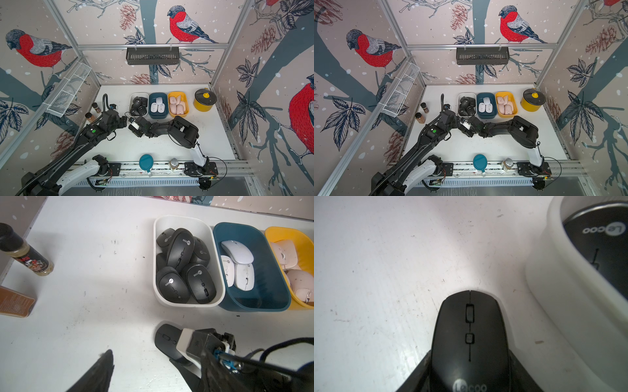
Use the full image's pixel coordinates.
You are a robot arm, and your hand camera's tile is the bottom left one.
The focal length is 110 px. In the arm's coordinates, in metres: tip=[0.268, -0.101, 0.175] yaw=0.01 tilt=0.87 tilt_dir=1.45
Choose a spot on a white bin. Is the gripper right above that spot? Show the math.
White bin: pixel (155, 267)
Going straight down, the gripper lands at: (145, 345)
Gap right in the picture ≈ 0.012 m
Gap up in the picture ≈ 0.149 m
Picture right, in the arm's axes = (cos(yaw), sin(yaw)) = (cos(0.01), sin(0.01)) = (1.000, 0.010)
Picture up, in the arm's axes = (-sin(yaw), cos(yaw)) = (-0.010, 1.000)
Move = gap right × picture right + gap up × picture up = 0.012 × (1.000, 0.010) + 0.149 × (-0.010, 1.000) = (0.011, 0.149) m
Target = tip + move = (0.268, -0.101) + (0.011, 0.149) = (0.279, 0.048) m
Distance to move = √(0.011² + 0.149²) = 0.149 m
Lined up (within 0.02 m)? 0.149 ≥ 0.02, so no
